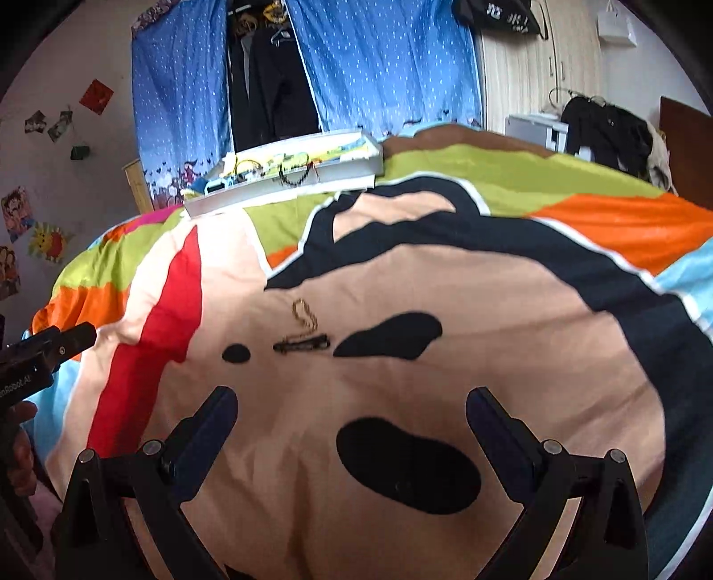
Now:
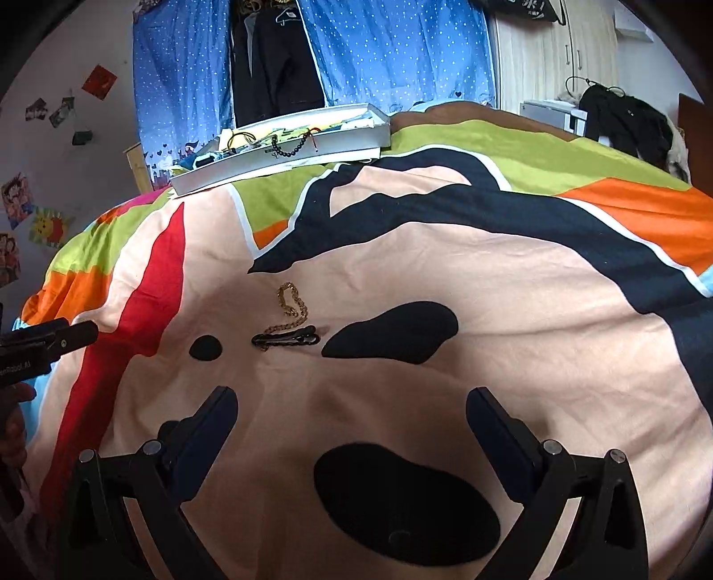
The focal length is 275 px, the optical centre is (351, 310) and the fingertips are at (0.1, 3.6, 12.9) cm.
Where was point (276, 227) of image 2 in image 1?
[287, 250]
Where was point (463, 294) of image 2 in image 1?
[447, 304]
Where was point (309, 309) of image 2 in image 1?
[319, 320]
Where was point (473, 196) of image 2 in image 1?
[457, 221]
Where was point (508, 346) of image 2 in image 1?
[483, 343]
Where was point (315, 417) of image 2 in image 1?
[331, 404]
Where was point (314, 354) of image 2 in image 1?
[327, 356]
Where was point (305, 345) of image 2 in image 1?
[318, 349]
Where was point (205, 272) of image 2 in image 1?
[223, 290]
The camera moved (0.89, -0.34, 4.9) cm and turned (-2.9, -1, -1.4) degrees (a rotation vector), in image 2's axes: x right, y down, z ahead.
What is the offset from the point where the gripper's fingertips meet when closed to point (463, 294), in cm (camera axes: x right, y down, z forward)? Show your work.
Same point in image 1: (447, 304)
Lens distortion: too large to triangulate
Depth ~ 19.6 cm
Right of the camera ~ 8.5 cm
Down from the camera ~ -1.2 cm
Offset = (right, down, depth) - fingertips = (8.5, -1.2, 19.6) - (0.1, 3.6, 12.9) = (8.4, -4.8, 6.7) cm
Would closing now pinch that exact spot? no
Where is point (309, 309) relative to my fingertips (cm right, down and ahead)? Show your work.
Same point in image 1: (319, 320)
Lens distortion: small
With the camera's turn undone = (319, 320) rotated by (2.9, 1, 1.4) degrees = (324, 305)
Parallax in x = 324 - 309 = 15 px
Pixels from centre = 324 - 351 = -27 px
Depth = (focal length * move right - pixels from centre * move ahead) / parallax = (275 * 0.89 - (-27) * 4.9) / 15 = (244.75 - (-132.3)) / 15 = 377.05 / 15 = 25.1 cm
Right of the camera = (x - centre x) * depth / focal length = (309 - 351) * 25.1 / 275 = -3.8 cm
Down from the camera = (y - centre y) * depth / focal length = (309 - 310) * 25.1 / 275 = -0.1 cm
Offset = (right, down, depth) - fingertips = (-3.8, -0.1, 25.1) - (0.1, 3.6, 12.9) = (-3.9, -3.7, 12.2) cm
Would closing now pinch that exact spot? no
